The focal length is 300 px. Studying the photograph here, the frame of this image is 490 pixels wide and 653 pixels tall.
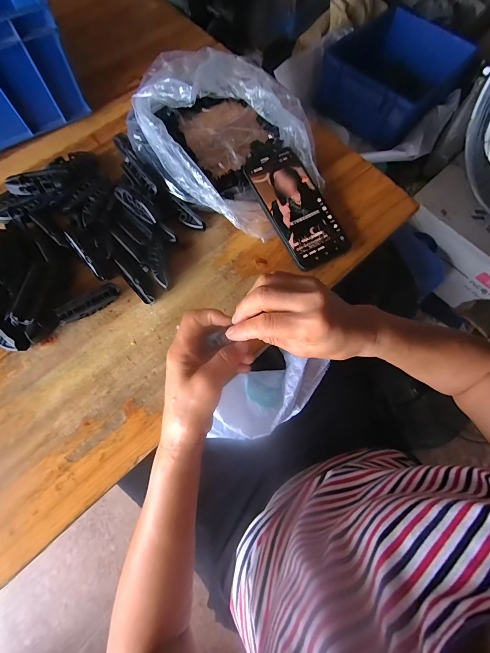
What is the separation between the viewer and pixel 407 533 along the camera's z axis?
21.9cm

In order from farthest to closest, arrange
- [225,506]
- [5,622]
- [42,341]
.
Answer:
[5,622] → [225,506] → [42,341]

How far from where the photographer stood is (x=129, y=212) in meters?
0.369

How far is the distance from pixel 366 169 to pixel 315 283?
30.1 centimetres

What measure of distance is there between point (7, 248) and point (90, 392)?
0.626 ft

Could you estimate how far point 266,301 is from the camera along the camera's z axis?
0.753 ft

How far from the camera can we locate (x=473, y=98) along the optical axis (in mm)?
656

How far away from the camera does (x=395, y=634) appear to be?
0.175 metres

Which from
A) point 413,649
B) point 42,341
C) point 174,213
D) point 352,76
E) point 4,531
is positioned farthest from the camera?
point 352,76

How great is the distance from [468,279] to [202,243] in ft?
2.403

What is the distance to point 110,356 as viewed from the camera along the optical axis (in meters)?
0.336

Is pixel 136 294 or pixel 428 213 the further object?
pixel 428 213

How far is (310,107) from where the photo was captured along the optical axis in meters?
0.819

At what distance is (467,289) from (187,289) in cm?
77.9

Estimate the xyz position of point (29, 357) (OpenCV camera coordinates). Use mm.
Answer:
(-242, 35, 331)

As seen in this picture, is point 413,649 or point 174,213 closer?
point 413,649

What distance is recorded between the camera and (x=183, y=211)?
0.378 m

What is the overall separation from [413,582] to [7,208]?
0.541 m

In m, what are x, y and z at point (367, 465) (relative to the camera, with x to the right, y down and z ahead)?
(0.155, 0.175, 0.373)

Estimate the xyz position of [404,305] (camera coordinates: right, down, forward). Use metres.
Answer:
(0.350, -0.047, 0.649)

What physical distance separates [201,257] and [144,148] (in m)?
0.156

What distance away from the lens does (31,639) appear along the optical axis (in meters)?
0.856

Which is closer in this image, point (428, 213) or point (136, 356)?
point (136, 356)
